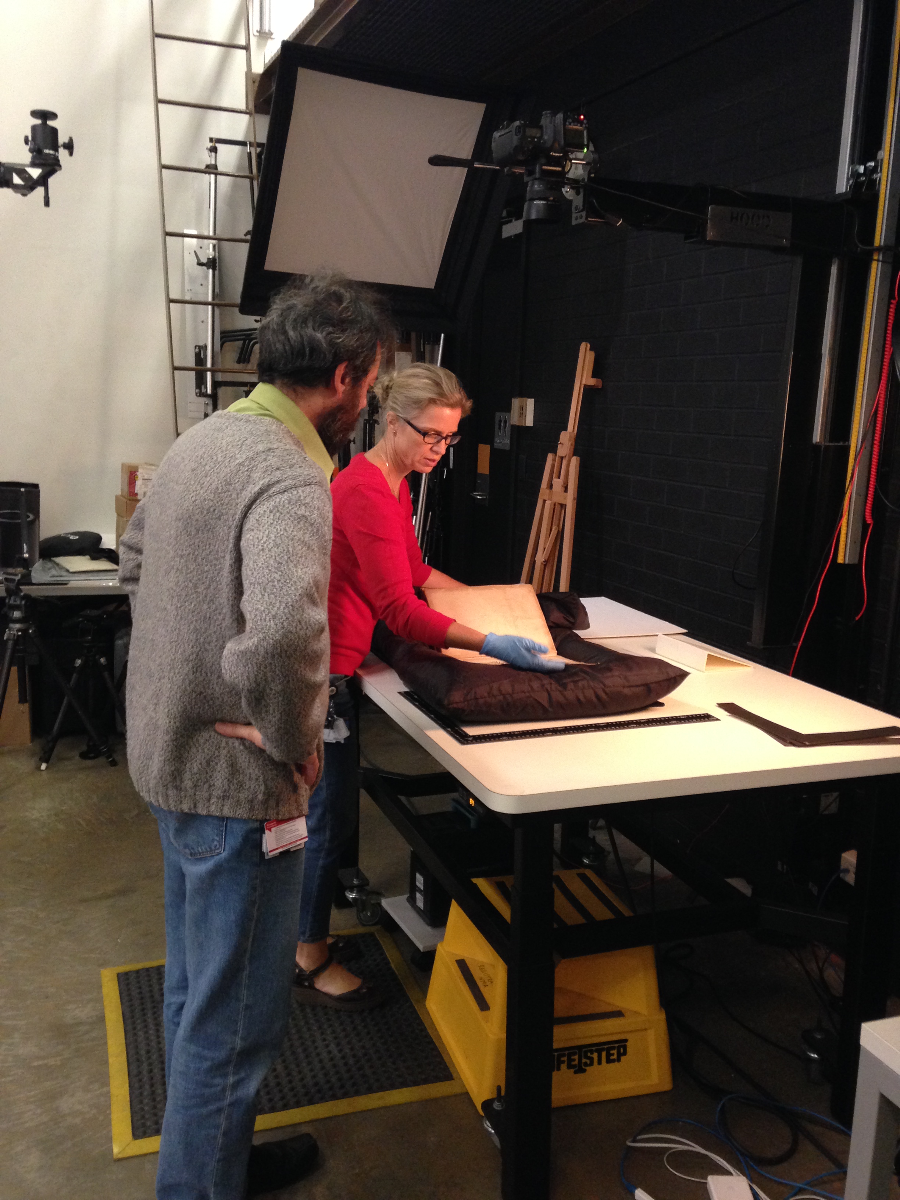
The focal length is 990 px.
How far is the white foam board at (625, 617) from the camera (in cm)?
289.8
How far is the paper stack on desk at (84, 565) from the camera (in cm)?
452.3
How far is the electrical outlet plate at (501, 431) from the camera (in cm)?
508.2
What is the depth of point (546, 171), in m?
2.217
